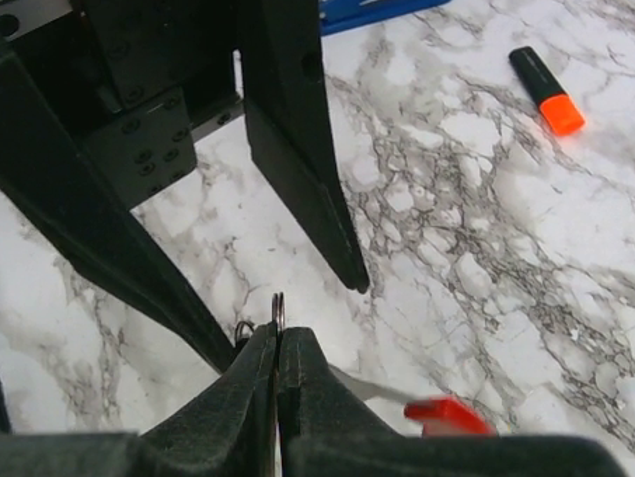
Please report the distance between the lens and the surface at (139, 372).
16.5 in.
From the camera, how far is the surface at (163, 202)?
19.7 in.
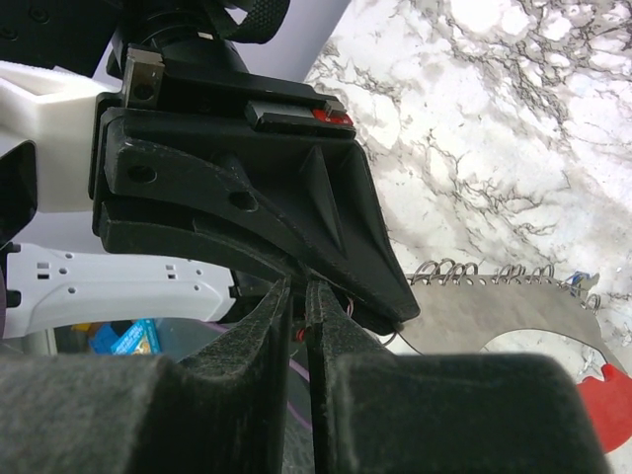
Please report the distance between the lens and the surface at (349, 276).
5.8 in.
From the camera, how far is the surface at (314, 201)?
6.4 in.
